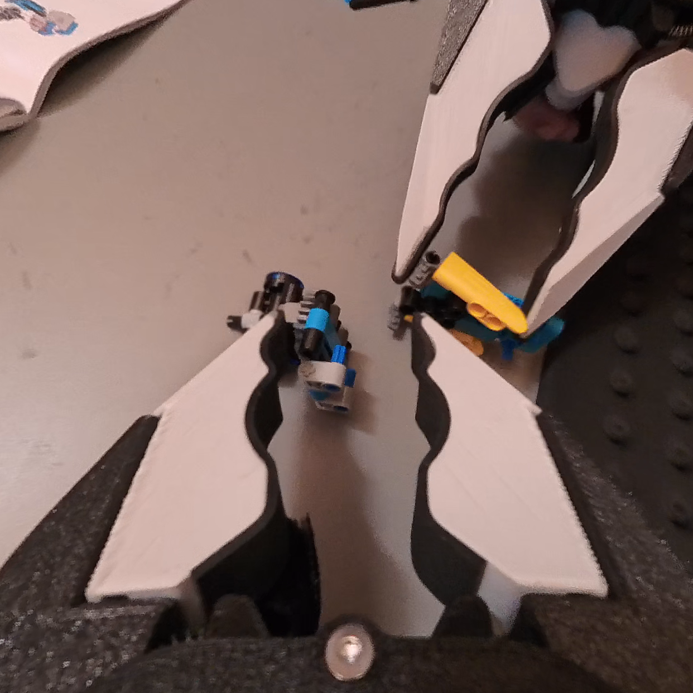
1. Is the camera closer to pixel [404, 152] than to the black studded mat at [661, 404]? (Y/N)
N.
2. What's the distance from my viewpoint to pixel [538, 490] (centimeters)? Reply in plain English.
The camera is separated from pixel [538, 490] by 7.5 centimeters.
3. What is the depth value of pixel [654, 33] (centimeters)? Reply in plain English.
In this image, the depth of pixel [654, 33] is roughly 14.2 centimeters.
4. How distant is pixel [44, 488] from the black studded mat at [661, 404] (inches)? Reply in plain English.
The 3D distance between the black studded mat at [661, 404] and pixel [44, 488] comes to 8.8 inches.
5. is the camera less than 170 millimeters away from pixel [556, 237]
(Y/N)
N.
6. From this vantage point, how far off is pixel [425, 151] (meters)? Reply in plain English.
Pixel [425, 151] has a depth from the camera of 0.160 meters.
